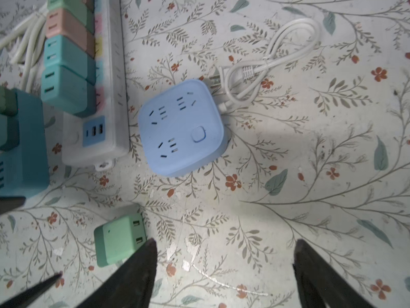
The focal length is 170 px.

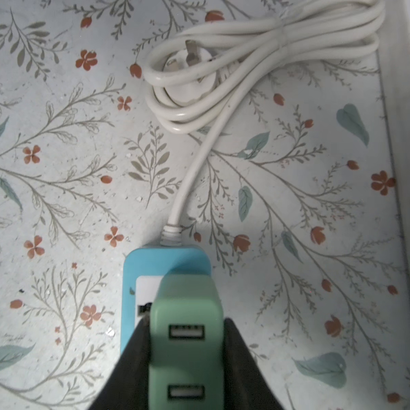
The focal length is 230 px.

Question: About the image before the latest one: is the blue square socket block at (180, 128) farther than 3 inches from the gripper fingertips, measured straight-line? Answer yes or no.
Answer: yes

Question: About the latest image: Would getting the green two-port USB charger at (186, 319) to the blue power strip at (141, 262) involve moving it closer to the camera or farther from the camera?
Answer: farther

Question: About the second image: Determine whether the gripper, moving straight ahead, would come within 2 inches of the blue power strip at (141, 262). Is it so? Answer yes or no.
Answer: yes

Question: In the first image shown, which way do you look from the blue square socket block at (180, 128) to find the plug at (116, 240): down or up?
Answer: down

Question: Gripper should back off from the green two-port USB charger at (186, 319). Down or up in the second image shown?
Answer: down

